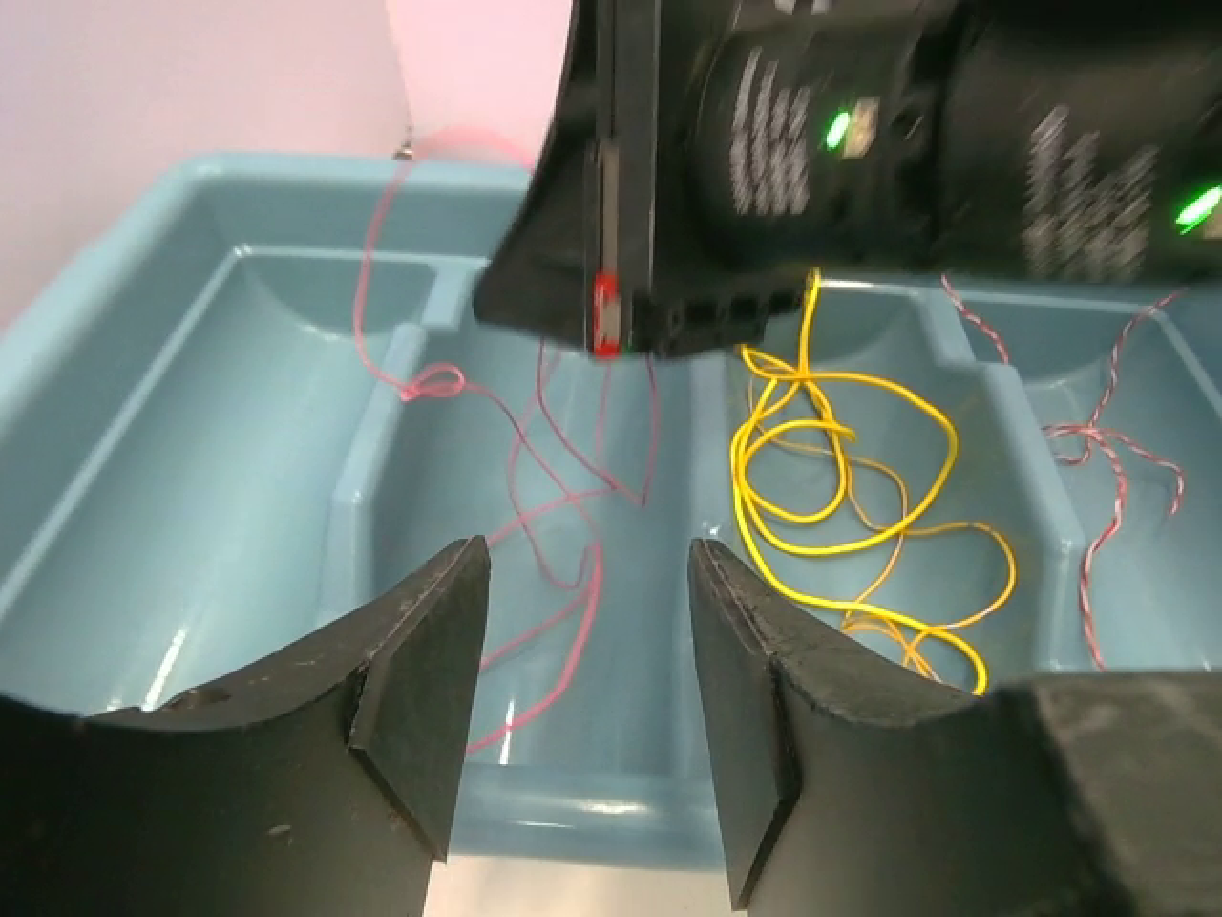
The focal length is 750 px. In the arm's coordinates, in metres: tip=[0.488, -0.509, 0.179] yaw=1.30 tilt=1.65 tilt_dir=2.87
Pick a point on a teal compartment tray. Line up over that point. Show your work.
Teal compartment tray: at (218, 486)
Spot straight below the gripper: (593, 808)
Gap right in the image ≈ -0.163 m
Gap up in the image ≈ 0.125 m
Image right, in the arm's axes = (cos(yaw), sin(yaw)) = (cos(1.30), sin(1.30)) = (0.267, 0.964)
Image up, in the arm's axes = (-sin(yaw), cos(yaw)) = (-0.964, 0.267)
Move = gap right · image right + gap up · image up = -0.163 · (0.267, 0.964) + 0.125 · (-0.964, 0.267) = (-0.164, -0.124) m
New position = tip + move = (0.488, -0.509) + (-0.164, -0.124) = (0.324, -0.633) m
Distance to move = √((-0.164)² + (-0.124)²) = 0.206 m
Lined up before moving (within 0.02 m)? 0.206 ≥ 0.02, so no
